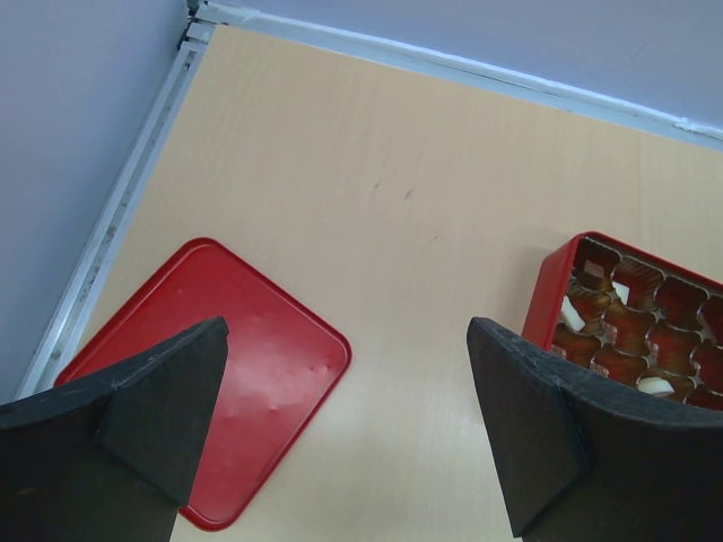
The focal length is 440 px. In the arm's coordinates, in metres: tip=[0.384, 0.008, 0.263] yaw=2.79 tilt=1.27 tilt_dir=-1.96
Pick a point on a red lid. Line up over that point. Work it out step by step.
Red lid: pixel (287, 358)
Going straight down, the gripper lands at: (328, 404)
Gap right in the picture ≈ -0.037 m
Gap up in the picture ≈ 0.039 m
Picture right, in the arm's axes = (cos(yaw), sin(yaw)) = (cos(2.79), sin(2.79)) = (-0.939, 0.344)
Picture up, in the arm's axes = (-sin(yaw), cos(yaw)) = (-0.344, -0.939)
Move = gap right × picture right + gap up × picture up = -0.037 × (-0.939, 0.344) + 0.039 × (-0.344, -0.939) = (0.021, -0.049) m
Target = tip + move = (0.384, 0.008) + (0.021, -0.049) = (0.405, -0.041) m
Distance to move = √(0.021² + (-0.049)²) = 0.053 m
Lined up to begin with (within 0.02 m)? 0.053 ≥ 0.02, so no
